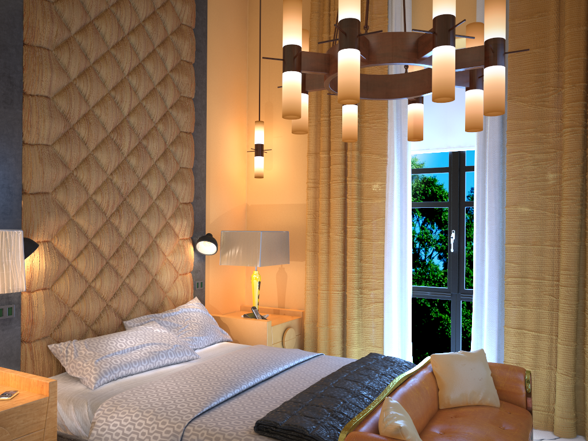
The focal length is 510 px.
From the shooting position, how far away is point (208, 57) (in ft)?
15.0

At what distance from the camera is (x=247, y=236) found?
14.1 feet

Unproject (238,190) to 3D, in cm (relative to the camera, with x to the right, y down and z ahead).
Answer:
(-54, -40, 500)

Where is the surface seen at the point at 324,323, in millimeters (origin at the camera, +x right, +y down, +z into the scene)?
(264, 808, 4455)

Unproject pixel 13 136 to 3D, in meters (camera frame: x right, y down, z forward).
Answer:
(-1.62, -0.55, 2.94)

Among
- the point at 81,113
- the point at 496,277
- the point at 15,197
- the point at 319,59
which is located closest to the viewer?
the point at 319,59

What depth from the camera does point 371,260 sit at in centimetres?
432

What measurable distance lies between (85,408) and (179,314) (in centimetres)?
128

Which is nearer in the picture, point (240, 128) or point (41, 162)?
point (41, 162)

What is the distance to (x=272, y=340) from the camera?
4.25 m

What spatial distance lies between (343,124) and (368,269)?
1.76 m

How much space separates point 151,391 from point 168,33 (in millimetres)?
2763

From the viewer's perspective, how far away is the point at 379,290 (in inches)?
169

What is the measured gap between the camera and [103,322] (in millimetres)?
3462

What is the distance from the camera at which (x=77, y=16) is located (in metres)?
3.26

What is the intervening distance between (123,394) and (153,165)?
1.82m

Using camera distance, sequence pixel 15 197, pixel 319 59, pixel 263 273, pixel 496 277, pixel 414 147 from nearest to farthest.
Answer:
1. pixel 319 59
2. pixel 15 197
3. pixel 496 277
4. pixel 414 147
5. pixel 263 273

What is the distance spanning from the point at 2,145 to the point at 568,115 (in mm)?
3637

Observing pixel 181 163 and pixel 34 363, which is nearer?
pixel 34 363

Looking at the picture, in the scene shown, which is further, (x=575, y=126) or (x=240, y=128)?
(x=240, y=128)

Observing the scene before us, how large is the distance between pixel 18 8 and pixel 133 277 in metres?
1.85

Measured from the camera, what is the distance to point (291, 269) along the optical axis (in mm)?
4865

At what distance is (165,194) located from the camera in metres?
3.99
